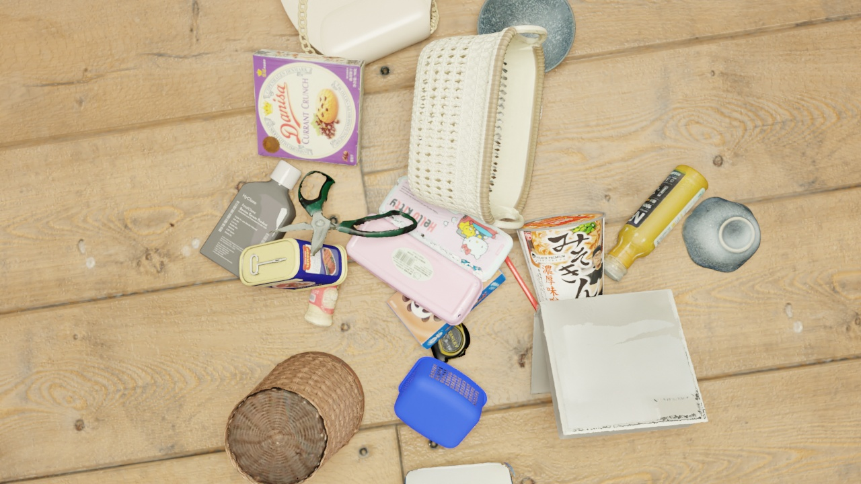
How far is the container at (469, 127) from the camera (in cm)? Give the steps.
Edges: (520, 25), (500, 228)
Actual span ≈ 26.2 cm
Span in pixels = √((520 - 500)² + (228 - 25)²) = 204 px
Focal length ≈ 620 px
Depth = focal length × actual span / span in pixels = 620 × 26.2 / 204 = 79.6 cm
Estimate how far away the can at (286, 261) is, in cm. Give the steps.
Edges: (239, 263), (347, 263)
Actual span ≈ 14.6 cm
Span in pixels = 347 - 239 = 108 px
Depth = focal length × actual span / span in pixels = 620 × 14.6 / 108 = 83.8 cm
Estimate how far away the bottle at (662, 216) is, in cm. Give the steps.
Edges: (698, 172), (606, 275)
Actual span ≈ 19.7 cm
Span in pixels = √((698 - 606)² + (275 - 172)²) = 138 px
Depth = focal length × actual span / span in pixels = 620 × 19.7 / 138 = 88.5 cm
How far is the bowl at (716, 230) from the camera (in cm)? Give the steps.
Edges: (682, 234), (760, 234)
Actual span ≈ 11.1 cm
Span in pixels = 760 - 682 = 78 px
Depth = focal length × actual span / span in pixels = 620 × 11.1 / 78 = 88.2 cm
